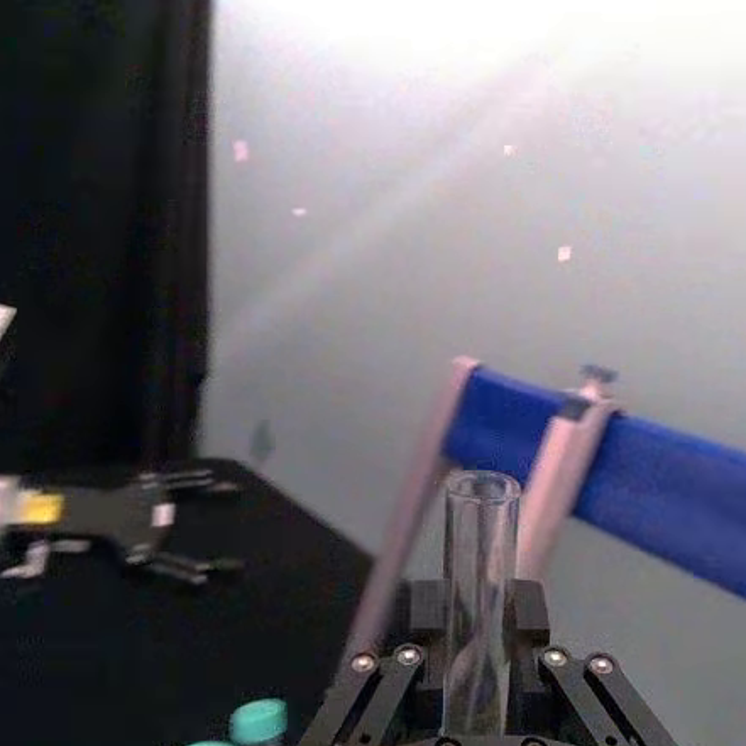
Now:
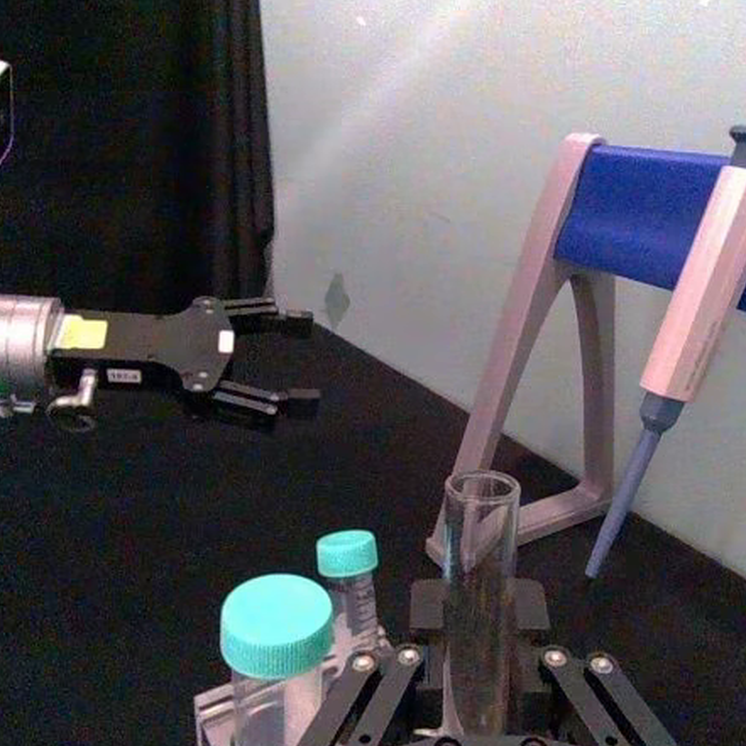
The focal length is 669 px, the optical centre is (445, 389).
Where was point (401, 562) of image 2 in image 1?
[307, 713]
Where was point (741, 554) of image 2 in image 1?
hidden
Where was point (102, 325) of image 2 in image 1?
[54, 501]
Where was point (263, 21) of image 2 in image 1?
[210, 195]
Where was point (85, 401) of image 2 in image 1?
[35, 571]
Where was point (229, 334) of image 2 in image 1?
[166, 506]
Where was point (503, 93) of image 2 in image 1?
[413, 295]
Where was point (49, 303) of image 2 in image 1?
[11, 482]
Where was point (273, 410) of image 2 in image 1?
[201, 579]
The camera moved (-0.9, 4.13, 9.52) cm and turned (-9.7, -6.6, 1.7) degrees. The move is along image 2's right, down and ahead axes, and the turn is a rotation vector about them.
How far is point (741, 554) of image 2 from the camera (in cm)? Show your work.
Same point in image 1: hidden, so can't triangulate
Depth ≈ 46.0 cm
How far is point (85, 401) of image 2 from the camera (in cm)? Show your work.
Same point in image 1: (35, 571)
Lens distortion: small
Without the rotation = (35, 571) rotated by (9.7, 6.6, -1.7) degrees = (148, 456)
Parallax in x = 148 - 85 = 63 px
Pixels from centre = 148 - 445 = -297 px
Depth = (focal length * move right - pixels from centre * move ahead) / parallax = (669 * (-0.9) - (-297) * 9.52) / 63 = (-602.1 - (-2827.44)) / 63 = 2225.34 / 63 = 35.3 cm
